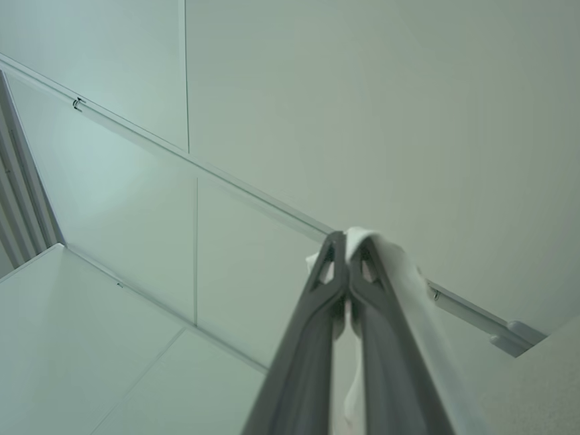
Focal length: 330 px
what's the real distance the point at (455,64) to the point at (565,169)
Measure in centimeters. 26 centimeters
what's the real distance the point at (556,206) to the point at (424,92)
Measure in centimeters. 32 centimeters
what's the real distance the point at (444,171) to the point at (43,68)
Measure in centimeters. 111 centimeters
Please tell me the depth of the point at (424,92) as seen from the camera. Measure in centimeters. Estimated at 55 centimeters.
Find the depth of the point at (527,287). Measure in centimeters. Estimated at 65 centimeters.
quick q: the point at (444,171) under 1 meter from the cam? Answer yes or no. yes
